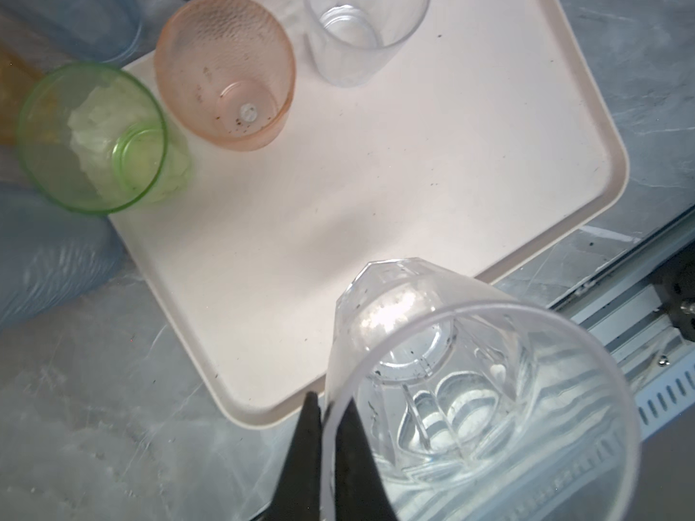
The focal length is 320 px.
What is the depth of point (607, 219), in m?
0.28
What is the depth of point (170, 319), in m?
0.24
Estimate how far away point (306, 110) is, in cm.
25.5
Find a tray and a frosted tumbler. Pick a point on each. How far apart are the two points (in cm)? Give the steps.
Tray: pixel (454, 164), depth: about 26.7 cm
Frosted tumbler: pixel (348, 28), depth: about 25.5 cm
Gap in the image plane: about 13.2 cm
Depth gap = 26.7 - 25.5 = 1.2 cm
Straight-line distance = sqrt(gap in the image plane^2 + depth gap^2) = sqrt(13.2^2 + 1.2^2) = 13.3 cm
